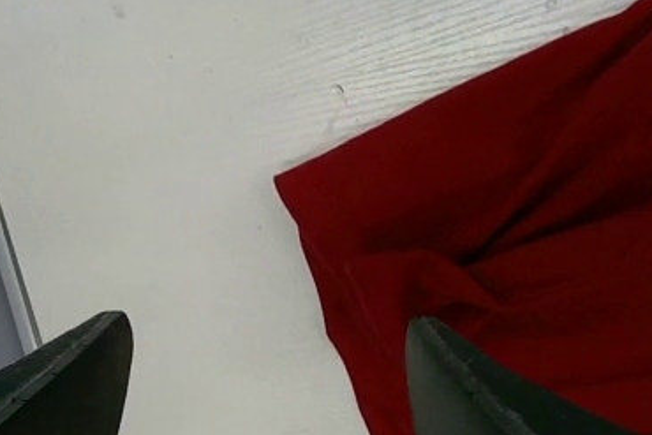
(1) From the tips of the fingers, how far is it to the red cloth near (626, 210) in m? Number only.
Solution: 0.181
